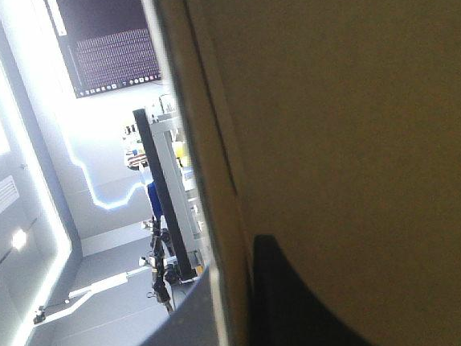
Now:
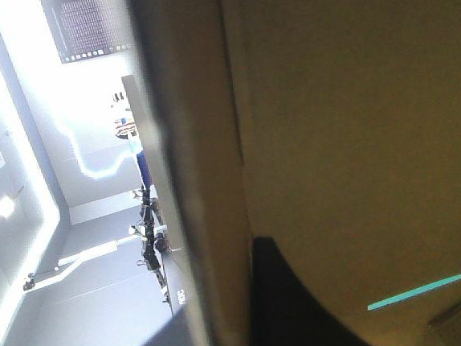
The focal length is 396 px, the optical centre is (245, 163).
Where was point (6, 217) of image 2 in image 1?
[19, 249]
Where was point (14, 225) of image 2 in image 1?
[27, 257]
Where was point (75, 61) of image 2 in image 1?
[89, 95]
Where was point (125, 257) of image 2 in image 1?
[136, 290]
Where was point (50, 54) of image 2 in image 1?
[66, 89]
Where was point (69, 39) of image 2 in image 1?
[84, 74]
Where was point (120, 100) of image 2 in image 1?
[131, 132]
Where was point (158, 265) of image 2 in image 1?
[168, 298]
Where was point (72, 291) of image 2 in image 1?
[82, 325]
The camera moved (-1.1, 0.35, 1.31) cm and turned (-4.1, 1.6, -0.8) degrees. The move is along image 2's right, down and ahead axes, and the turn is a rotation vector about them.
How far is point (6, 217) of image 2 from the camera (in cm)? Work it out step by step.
In image 1: (19, 249)
Lens distortion: small
Without the rotation = (19, 249) rotated by (4.1, -1.6, 0.8) degrees = (6, 218)
Disparity in y = 218 - 217 = 1 px, too small to triangulate
Depth ~ 413.9 cm
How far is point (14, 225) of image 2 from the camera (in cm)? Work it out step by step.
In image 1: (27, 257)
Lens distortion: small
Without the rotation = (27, 257) rotated by (4.1, -1.6, 0.8) degrees = (14, 226)
Disparity in y = 226 - 225 = 1 px, too small to triangulate
Depth ~ 425.7 cm
